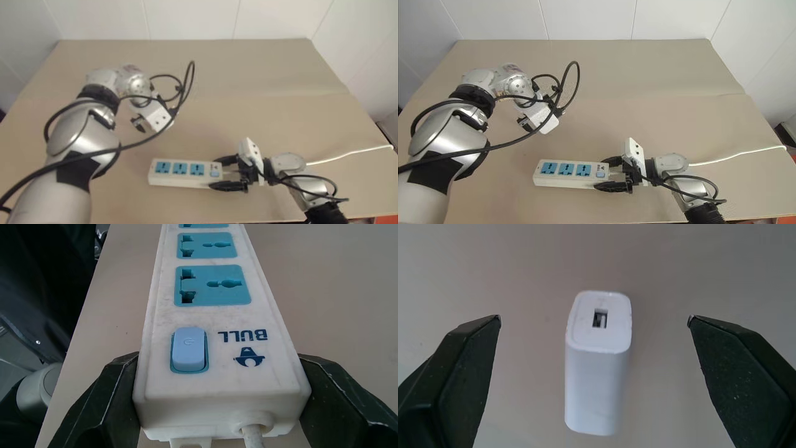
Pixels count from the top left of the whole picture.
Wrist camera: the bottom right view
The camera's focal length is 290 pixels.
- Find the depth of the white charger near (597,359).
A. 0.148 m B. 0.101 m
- B
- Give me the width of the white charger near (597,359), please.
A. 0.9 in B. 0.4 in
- A
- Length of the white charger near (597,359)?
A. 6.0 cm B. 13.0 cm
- A
